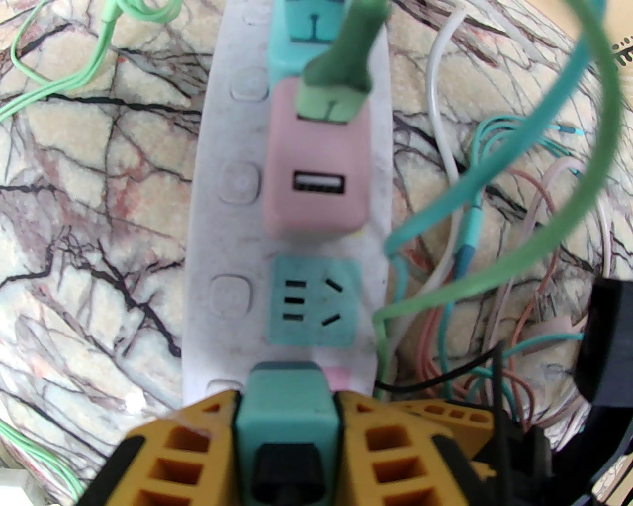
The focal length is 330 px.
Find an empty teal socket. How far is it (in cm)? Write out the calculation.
Pixel: (312, 302)
Edge pixels: (311, 346), (318, 256)
Size in the image = sqrt((318 - 311)^2 + (346 - 256)^2) = 90 px
Physical size: about 3.4 cm
Depth = focal length * physical size / size in the image = 330 * 3.4 / 90 = 12.5 cm
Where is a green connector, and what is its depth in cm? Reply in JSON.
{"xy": [336, 93], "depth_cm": 6.2}
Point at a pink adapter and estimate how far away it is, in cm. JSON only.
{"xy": [317, 197], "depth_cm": 7.5}
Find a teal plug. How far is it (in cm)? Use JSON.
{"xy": [289, 419], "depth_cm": 6.8}
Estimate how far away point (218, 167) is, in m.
0.119
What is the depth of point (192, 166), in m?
0.150
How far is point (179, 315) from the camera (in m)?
0.148
